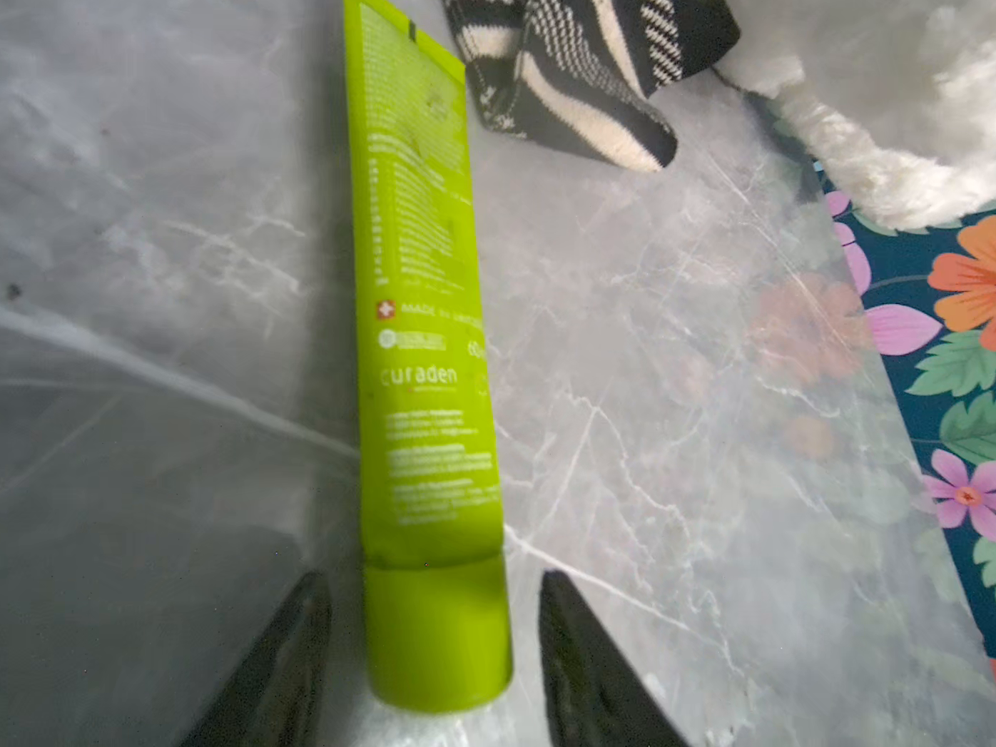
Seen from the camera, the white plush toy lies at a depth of 0.151 meters.
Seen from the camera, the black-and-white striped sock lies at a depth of 0.169 meters.
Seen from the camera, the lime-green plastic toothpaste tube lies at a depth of 0.098 meters.
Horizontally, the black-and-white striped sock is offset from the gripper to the right.
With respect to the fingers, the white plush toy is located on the right.
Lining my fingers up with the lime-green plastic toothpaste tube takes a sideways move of 0.004 meters to the left.
